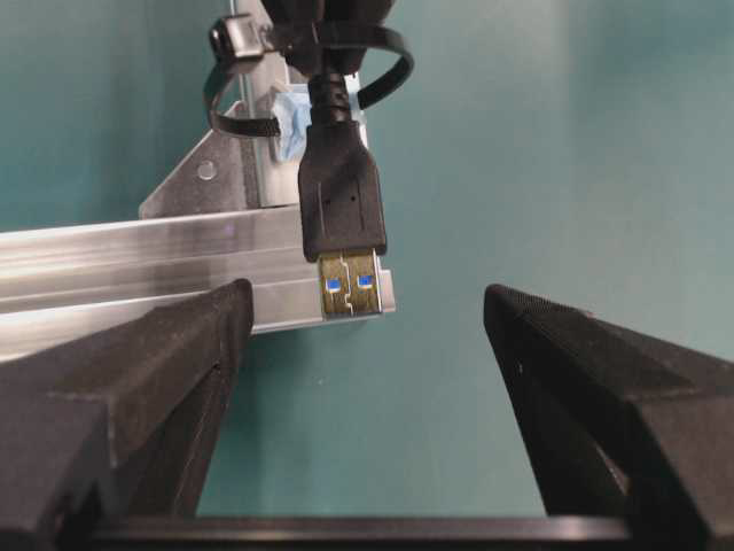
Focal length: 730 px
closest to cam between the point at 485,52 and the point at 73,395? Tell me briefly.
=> The point at 73,395, by the look of it.
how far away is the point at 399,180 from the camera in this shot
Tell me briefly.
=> Looks like 0.221 m.
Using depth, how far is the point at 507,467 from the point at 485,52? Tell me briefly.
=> Roughly 0.130 m.
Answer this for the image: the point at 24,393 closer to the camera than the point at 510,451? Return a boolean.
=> True
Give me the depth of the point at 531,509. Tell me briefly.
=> 0.216 m.
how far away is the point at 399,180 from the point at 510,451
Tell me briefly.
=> Approximately 0.087 m.
